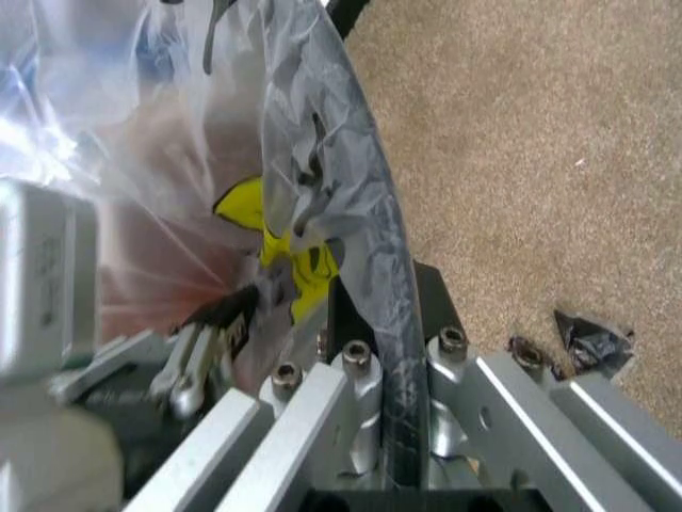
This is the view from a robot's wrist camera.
depth of the surface at [423, 227] ... 15.9 inches
d(the surface at [403, 110], the surface at [548, 123]) ... 6.2 inches
the surface at [140, 378]/the surface at [491, 430] closer to camera ... the surface at [491, 430]
distance from camera to the surface at [548, 123] ... 14.0 inches
3D distance between the surface at [76, 357] and the surface at [491, 430] ... 4.6 inches
the surface at [546, 182] ↔ the surface at [140, 378] distance ... 14.7 inches
the surface at [76, 357] camera range ... 4.1 inches
